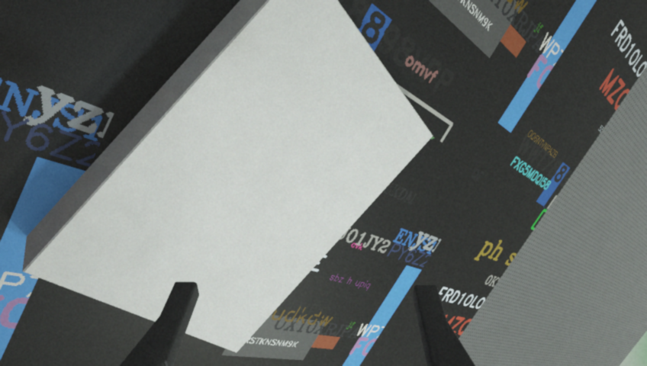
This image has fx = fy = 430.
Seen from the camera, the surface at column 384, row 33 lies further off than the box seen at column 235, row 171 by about 5.0 centimeters.
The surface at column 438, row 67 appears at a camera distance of 34.6 centimeters.
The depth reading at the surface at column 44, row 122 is 23.2 centimeters.
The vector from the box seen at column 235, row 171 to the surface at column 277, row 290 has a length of 10.7 centimeters.
